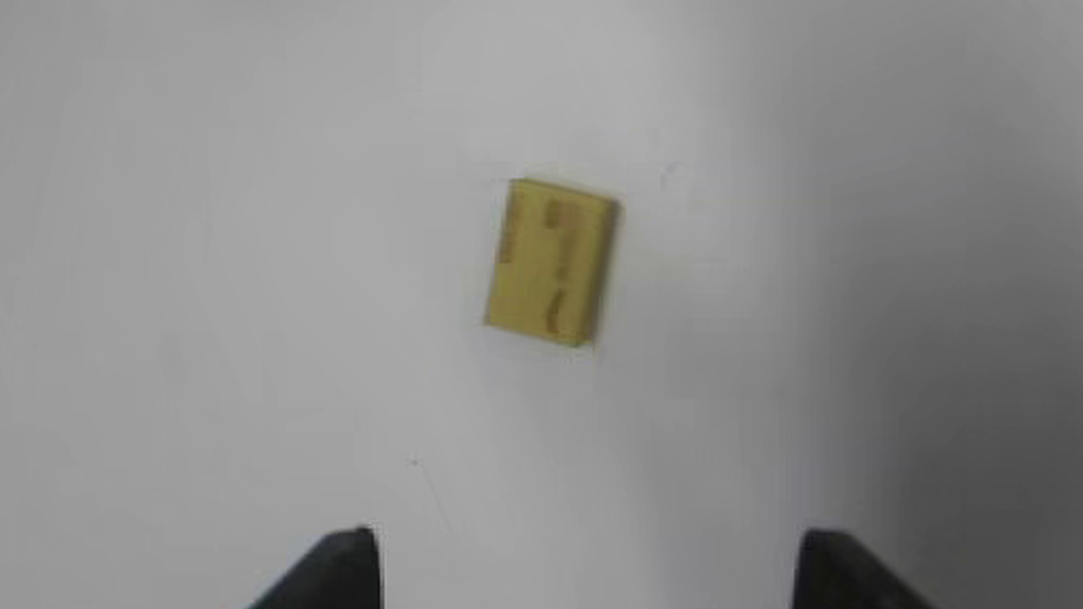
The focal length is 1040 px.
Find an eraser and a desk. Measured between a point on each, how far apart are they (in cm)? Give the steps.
Eraser: at (553, 262), depth ≈ 21.3 cm
Desk: at (580, 580), depth ≈ 23.0 cm
Difference across the image ≈ 6.9 cm
Depth difference = 23.0 - 21.3 = 1.7 cm
Distance = sqrt(difference across the image^2 + depth difference^2) = sqrt(6.9^2 + 1.7^2) = 7.1 cm
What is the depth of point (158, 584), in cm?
25.3
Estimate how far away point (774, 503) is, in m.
0.22
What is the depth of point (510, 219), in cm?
21.4
